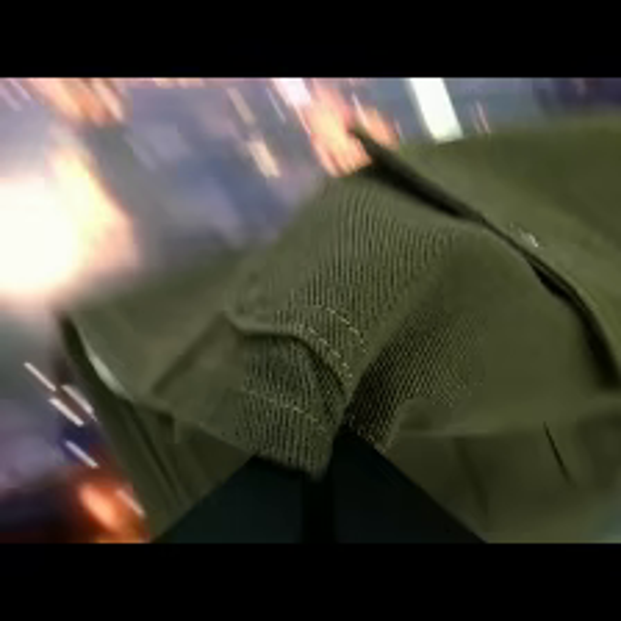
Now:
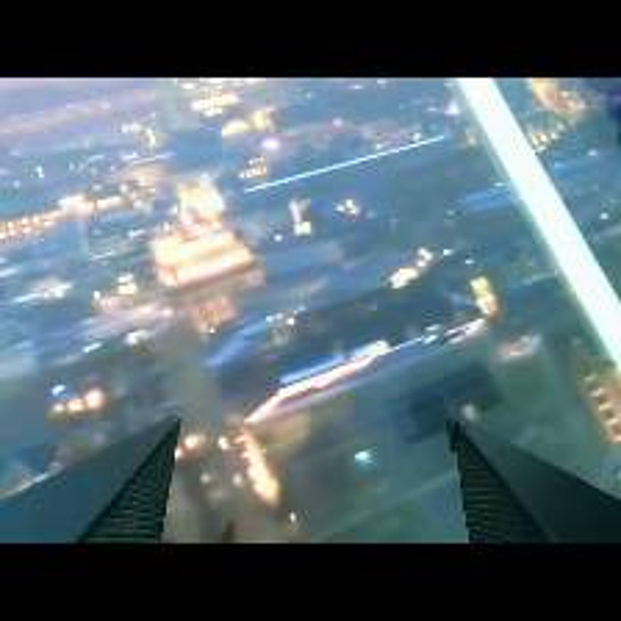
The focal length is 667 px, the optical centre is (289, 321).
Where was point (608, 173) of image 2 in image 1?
out of view
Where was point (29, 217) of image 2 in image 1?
out of view
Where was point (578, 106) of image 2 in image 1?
out of view
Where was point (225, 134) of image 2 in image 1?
out of view
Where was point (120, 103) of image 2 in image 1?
out of view
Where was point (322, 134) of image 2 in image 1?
out of view
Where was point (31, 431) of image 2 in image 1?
out of view
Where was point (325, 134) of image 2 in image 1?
out of view
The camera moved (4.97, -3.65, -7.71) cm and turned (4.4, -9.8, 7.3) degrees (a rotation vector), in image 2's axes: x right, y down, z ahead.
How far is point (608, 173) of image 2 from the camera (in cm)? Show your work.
Same point in image 1: out of view, so can't triangulate
Estimated depth ≈ 51.7 cm
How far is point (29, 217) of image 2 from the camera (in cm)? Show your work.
Same point in image 1: out of view, so can't triangulate
Estimated depth ≈ 41.9 cm
